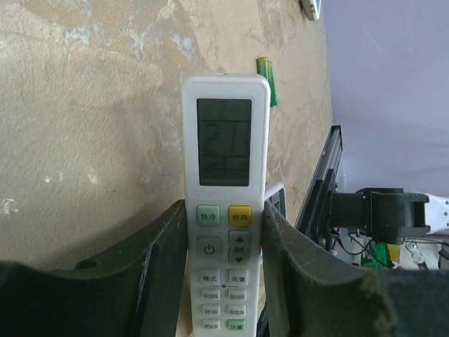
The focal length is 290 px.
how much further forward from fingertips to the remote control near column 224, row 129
0.6 centimeters.
